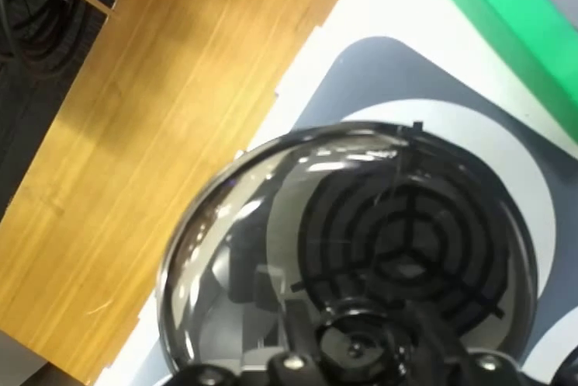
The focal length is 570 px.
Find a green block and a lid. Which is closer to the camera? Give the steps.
Green block: pixel (514, 16), depth ≈ 18.8 cm
Lid: pixel (355, 212), depth ≈ 15.9 cm
Comparison: 15.9 < 18.8
Answer: lid
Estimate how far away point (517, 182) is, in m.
0.224
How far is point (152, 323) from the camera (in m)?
0.251
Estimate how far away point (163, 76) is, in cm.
72.7
